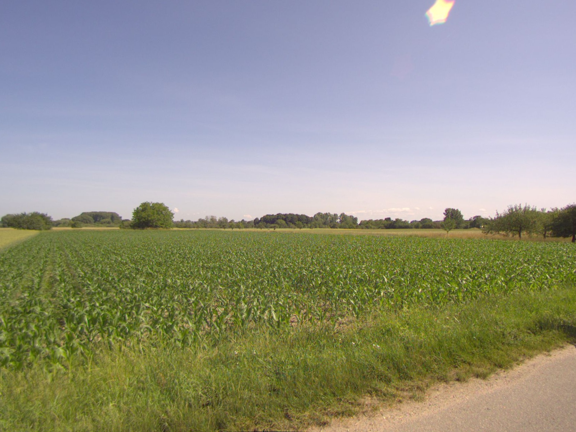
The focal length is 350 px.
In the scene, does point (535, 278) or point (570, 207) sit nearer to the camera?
point (535, 278)

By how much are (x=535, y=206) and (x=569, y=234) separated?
24.7 feet

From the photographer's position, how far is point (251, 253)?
22.5m

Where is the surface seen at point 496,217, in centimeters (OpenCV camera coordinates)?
(3249, 31, 5720)

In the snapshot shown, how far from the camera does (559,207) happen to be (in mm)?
51433

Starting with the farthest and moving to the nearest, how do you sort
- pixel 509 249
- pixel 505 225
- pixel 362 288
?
pixel 505 225
pixel 509 249
pixel 362 288

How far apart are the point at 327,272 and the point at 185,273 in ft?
16.7

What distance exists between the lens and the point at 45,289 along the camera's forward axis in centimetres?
1261

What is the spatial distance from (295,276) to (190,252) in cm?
1251

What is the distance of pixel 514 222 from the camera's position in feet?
183

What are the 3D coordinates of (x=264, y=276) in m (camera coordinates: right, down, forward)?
(-0.84, 1.99, 12.17)

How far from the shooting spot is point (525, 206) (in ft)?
186

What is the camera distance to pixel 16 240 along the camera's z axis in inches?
1771

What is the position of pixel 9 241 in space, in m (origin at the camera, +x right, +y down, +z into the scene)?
(-31.86, 2.78, 38.95)

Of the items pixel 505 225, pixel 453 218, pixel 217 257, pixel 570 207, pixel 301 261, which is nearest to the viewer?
pixel 301 261

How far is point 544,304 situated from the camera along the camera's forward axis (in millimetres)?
6226

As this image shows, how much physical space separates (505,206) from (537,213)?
13.4ft

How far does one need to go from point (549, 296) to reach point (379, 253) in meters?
16.2

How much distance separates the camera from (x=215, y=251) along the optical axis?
25358 mm

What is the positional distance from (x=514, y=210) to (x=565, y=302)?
5692 centimetres

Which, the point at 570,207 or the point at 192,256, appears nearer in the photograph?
the point at 192,256

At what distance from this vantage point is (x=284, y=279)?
12.2 metres

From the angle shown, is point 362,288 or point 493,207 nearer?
point 362,288
